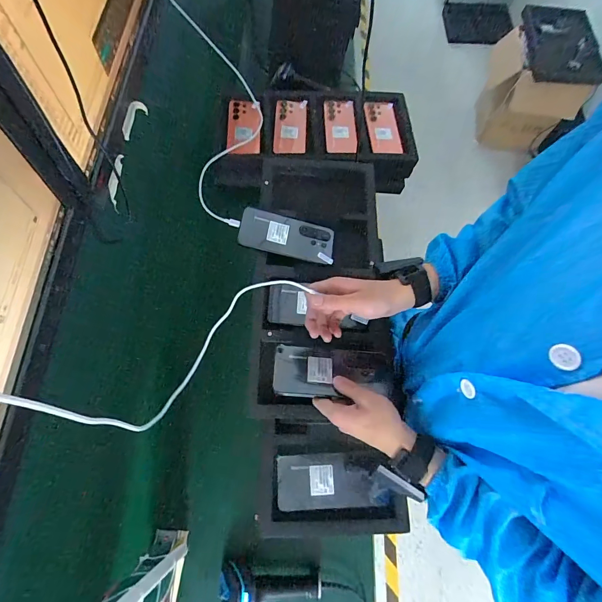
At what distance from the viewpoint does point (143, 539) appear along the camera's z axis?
1.970 ft

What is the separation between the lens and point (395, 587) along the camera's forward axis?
1220 mm

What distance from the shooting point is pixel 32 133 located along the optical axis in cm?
24.9

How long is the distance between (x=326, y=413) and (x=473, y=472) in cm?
18.1

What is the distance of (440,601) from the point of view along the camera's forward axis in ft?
4.010

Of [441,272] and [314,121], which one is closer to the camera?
[441,272]

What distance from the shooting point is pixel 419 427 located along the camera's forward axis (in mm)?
441

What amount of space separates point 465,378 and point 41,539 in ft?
2.170

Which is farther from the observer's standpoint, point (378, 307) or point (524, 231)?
point (378, 307)

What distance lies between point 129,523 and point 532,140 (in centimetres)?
185.8

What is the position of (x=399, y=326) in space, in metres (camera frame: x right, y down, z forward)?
(0.171, 0.044, 0.593)

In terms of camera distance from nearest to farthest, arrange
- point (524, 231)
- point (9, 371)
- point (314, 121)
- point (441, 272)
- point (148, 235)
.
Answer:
point (9, 371) → point (524, 231) → point (441, 272) → point (148, 235) → point (314, 121)

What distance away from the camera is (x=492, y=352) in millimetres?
324

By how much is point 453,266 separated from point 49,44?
438 millimetres

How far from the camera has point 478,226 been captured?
44.4 centimetres

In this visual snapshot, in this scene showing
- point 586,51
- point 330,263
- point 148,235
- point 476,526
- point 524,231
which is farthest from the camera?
point 586,51

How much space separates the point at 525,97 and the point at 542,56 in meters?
0.134

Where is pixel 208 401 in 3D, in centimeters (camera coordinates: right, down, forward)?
(-18.1, 19.5, 67.0)

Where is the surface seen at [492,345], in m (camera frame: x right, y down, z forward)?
(0.182, 0.043, 0.327)

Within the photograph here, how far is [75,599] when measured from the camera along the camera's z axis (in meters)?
0.528

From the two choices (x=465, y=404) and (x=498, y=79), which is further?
(x=498, y=79)

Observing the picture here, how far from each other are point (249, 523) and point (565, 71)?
1.742 metres

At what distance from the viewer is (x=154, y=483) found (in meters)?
0.634
